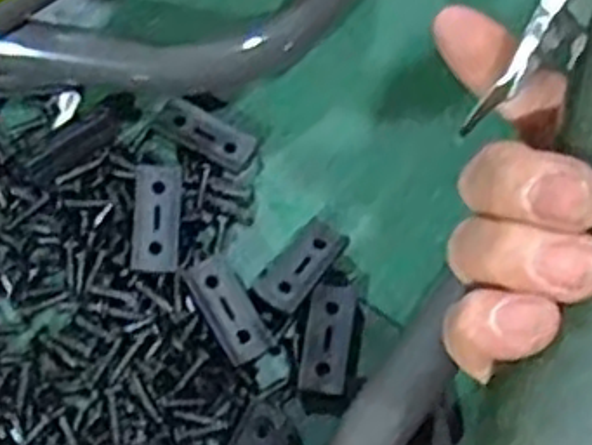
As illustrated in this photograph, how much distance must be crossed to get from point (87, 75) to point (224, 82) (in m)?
0.048

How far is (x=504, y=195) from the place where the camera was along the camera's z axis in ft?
0.770

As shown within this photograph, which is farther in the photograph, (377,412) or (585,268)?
(377,412)

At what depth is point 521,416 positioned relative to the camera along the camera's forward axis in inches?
8.77

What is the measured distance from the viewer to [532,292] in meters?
0.224

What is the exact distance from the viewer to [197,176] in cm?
33.6

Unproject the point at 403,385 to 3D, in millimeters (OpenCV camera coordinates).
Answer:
(30, 45, 274)

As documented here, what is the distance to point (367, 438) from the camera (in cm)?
27.3

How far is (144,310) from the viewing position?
0.314 m

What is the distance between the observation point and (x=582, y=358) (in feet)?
0.723

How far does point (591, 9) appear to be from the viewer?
0.252 meters

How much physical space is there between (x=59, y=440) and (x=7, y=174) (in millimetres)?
90

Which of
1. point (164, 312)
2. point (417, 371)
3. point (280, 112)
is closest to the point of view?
point (417, 371)

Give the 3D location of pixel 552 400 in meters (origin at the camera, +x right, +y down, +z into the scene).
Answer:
(0.057, 0.039, 0.220)

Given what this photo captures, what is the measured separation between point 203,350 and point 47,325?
0.052 meters

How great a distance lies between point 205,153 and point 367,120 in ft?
0.197

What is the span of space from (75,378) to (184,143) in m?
0.086

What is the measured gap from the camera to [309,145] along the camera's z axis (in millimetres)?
348

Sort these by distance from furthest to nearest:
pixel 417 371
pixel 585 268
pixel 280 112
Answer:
pixel 280 112
pixel 417 371
pixel 585 268

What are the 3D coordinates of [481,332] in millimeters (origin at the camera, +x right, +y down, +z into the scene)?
(42, 25, 228)

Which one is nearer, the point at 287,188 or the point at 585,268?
the point at 585,268

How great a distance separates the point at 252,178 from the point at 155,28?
70mm

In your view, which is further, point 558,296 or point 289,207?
point 289,207
